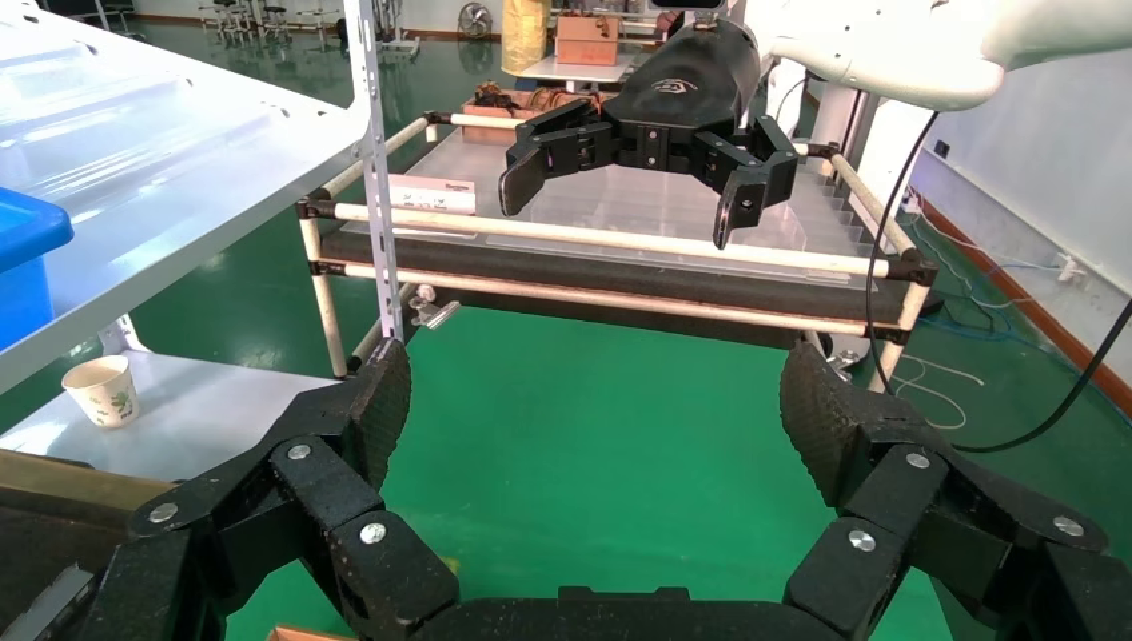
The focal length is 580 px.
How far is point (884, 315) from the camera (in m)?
0.921
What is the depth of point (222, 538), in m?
0.094
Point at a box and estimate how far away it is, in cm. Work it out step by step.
Position in the image: (588, 36)
Edges: (555, 40), (617, 40)
Size in the image = 617 - 555 = 62 px
True size ≈ 29.3 cm
Depth = focal length · true size / size in the image = 580 · 29.3 / 62 = 274.1 cm
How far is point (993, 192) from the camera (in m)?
2.642
